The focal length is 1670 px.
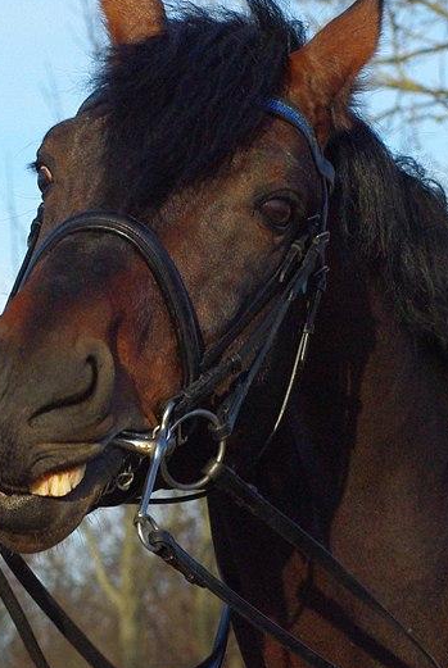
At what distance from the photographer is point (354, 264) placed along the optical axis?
2677 mm

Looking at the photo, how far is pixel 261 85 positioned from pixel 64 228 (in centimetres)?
42

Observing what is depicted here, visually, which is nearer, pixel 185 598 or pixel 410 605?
pixel 410 605

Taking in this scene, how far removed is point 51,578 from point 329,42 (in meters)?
21.2

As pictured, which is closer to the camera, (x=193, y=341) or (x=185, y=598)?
(x=193, y=341)

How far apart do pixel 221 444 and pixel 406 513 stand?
16.3 inches

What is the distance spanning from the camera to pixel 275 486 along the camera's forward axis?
259 cm

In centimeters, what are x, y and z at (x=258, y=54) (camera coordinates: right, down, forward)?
(5, -43, 264)

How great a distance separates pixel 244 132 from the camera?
2509 millimetres

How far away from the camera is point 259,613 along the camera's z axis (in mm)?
2429

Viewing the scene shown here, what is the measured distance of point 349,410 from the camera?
2620mm

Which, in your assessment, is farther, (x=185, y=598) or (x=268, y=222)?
(x=185, y=598)

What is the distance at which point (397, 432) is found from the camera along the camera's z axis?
264 centimetres

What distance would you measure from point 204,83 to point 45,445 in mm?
655

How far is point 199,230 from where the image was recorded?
243 centimetres

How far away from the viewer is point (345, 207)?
8.76ft

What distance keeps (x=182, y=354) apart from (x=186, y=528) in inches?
689

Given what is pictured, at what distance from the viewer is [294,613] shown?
102 inches

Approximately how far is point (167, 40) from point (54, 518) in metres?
0.83

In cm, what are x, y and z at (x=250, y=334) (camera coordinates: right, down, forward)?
(4, 0, 242)

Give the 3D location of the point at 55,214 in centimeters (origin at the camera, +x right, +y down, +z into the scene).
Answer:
(-25, -18, 251)
